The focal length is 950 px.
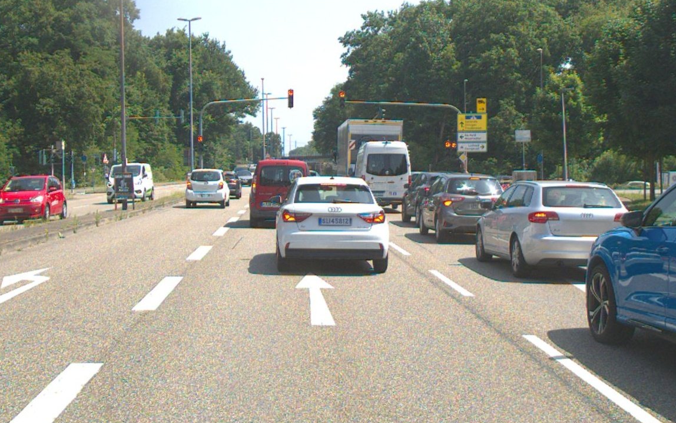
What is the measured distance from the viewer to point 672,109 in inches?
1325

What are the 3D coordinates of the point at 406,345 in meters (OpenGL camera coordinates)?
(0.60, -1.12, -8.43)

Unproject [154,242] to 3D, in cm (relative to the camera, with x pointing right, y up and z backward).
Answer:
(-378, -61, -1951)

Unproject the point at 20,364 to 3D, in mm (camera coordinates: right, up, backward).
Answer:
(-2490, -1147, -7405)

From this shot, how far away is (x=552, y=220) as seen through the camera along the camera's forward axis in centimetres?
1385

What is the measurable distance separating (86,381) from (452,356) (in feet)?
9.87

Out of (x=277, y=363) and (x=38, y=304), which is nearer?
(x=277, y=363)

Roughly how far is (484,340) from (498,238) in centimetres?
721

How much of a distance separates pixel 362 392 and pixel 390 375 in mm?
579

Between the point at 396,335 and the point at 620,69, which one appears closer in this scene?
the point at 396,335

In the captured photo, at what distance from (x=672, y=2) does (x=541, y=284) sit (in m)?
24.2

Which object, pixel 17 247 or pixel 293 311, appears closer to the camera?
pixel 293 311

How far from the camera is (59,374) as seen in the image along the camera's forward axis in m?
7.00

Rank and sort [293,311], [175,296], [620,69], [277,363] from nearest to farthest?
[277,363] < [293,311] < [175,296] < [620,69]

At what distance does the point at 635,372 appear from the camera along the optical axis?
746 cm

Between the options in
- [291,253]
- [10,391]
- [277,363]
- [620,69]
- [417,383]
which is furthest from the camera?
[620,69]

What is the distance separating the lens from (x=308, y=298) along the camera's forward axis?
1130cm

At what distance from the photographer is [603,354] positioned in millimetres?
8128

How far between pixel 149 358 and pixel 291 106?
5572 cm

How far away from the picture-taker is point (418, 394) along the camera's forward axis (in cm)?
668

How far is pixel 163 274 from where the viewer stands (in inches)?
543

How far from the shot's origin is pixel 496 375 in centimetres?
727

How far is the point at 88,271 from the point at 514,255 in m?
6.47
